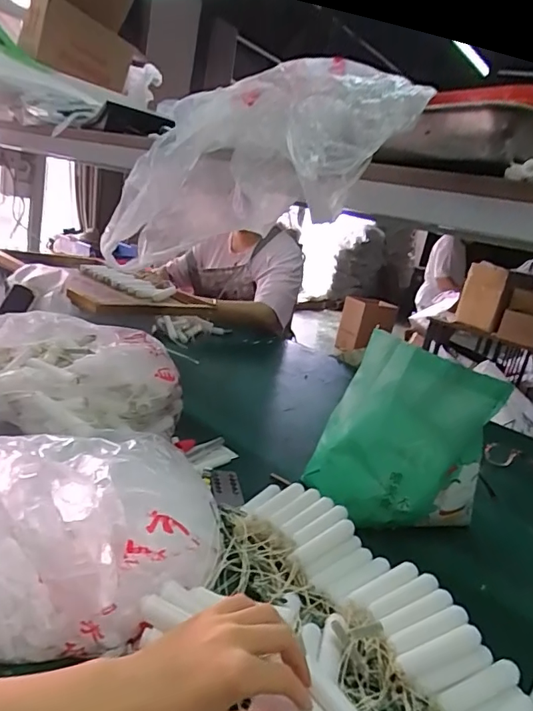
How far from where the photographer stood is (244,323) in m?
1.420

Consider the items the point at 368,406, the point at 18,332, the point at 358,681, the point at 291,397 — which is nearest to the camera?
the point at 358,681

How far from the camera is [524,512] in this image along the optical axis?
0.743 metres

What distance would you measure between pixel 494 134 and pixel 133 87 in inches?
36.03

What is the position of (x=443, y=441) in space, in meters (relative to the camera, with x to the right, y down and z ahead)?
(0.205, 0.100, 0.567)

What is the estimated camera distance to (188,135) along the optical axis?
0.548 m

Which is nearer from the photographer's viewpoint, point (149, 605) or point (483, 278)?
point (149, 605)

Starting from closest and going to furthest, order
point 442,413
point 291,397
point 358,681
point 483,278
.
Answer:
point 358,681 < point 442,413 < point 291,397 < point 483,278

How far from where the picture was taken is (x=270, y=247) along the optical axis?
148.8cm

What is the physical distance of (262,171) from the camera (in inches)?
20.03

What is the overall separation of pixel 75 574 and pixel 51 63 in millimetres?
1174

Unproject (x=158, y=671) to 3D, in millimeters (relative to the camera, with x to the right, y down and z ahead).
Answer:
(-66, 193, 300)

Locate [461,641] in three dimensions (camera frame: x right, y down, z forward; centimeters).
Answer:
(16.8, 24.6, 42.2)

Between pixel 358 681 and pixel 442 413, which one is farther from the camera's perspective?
pixel 442 413

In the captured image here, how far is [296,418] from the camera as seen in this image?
92.4cm

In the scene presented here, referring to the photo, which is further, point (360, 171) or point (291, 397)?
point (291, 397)

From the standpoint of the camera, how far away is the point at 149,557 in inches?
17.31

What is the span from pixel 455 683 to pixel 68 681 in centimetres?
30.1

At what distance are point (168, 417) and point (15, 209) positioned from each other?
134.2 centimetres

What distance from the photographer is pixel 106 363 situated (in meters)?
0.659

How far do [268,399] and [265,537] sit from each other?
20.67 inches

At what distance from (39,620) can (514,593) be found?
499mm

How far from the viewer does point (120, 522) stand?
0.391 meters
